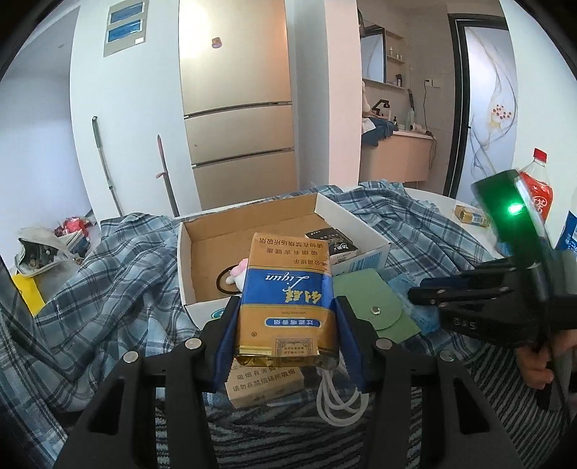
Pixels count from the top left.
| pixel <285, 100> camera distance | 36.2 in |
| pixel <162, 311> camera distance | 8.8 in |
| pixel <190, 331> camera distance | 7.6 in |
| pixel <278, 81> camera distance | 33.6 in |
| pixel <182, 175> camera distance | 54.5 in |
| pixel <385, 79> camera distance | 56.5 in |
